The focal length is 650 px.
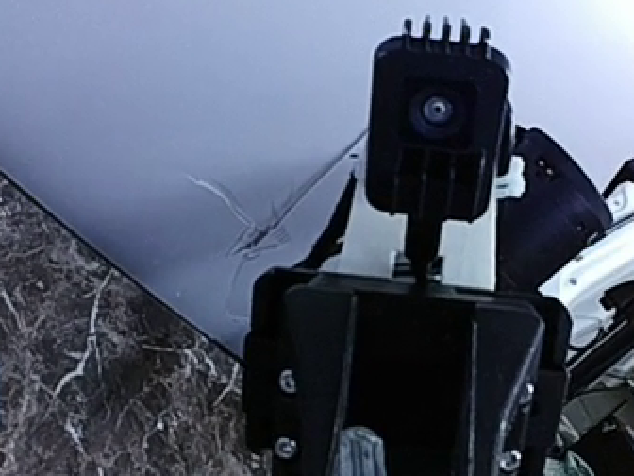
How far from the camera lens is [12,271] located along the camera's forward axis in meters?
0.531

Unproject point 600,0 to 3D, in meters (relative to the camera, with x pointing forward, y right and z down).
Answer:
(0.604, 0.295, -0.250)

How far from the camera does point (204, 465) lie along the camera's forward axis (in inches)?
21.07

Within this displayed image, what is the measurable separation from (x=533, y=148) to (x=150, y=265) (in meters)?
0.558

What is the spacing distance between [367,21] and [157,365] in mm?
392

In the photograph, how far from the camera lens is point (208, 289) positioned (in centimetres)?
74.7

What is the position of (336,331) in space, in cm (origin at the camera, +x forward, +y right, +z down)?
(16.6, 0.5, 2.4)

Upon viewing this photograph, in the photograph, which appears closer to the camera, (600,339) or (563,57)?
(563,57)

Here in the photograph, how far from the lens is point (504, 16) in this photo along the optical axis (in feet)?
2.021

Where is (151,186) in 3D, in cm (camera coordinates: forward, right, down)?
(69.7, -18.2, -5.7)

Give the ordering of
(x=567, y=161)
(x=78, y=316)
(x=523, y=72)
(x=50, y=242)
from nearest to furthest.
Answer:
(x=567, y=161) < (x=78, y=316) < (x=50, y=242) < (x=523, y=72)

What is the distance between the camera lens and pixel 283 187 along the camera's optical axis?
696 mm

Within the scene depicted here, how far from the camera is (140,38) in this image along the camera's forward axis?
0.633 meters

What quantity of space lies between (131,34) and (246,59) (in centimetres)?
12.4

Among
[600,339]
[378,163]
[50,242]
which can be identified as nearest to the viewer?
[378,163]

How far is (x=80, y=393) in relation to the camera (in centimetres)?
49.2

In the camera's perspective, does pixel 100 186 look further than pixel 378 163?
Yes

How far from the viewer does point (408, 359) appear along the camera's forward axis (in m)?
0.190

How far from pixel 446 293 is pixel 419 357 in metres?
0.021

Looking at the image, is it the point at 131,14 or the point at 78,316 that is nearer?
the point at 78,316

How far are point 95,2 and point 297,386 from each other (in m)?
0.588

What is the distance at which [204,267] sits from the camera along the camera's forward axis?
0.735 metres
